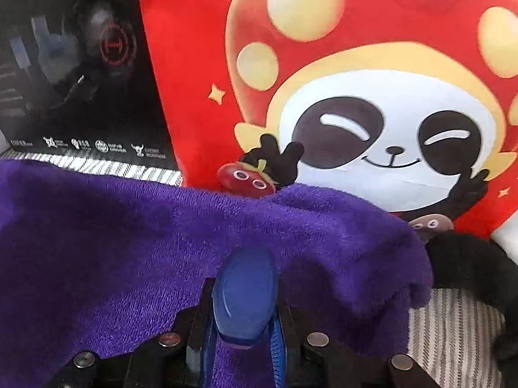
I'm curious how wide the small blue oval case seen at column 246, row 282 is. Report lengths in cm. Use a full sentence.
To fit around the small blue oval case seen at column 246, row 282, the fingers should spread 2.2 cm.

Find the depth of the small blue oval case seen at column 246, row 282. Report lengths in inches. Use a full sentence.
The range from the camera to the small blue oval case seen at column 246, row 282 is 3.6 in.

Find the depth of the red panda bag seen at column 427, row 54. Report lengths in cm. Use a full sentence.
From the lens, the red panda bag seen at column 427, row 54 is about 7.2 cm away.

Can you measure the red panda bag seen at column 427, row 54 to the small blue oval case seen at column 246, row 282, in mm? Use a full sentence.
As the crow flies, the red panda bag seen at column 427, row 54 to the small blue oval case seen at column 246, row 282 is 106 mm.

